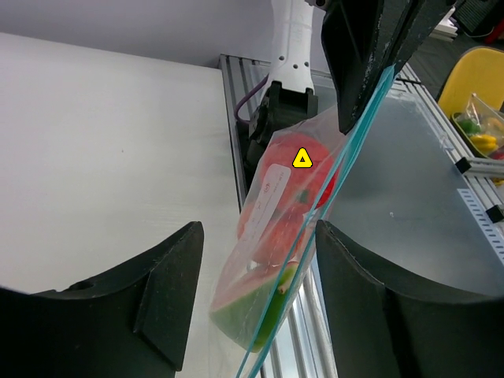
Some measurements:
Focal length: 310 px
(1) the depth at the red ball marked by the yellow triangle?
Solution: about 20.0 centimeters
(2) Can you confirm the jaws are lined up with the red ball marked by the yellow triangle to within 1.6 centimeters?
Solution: no
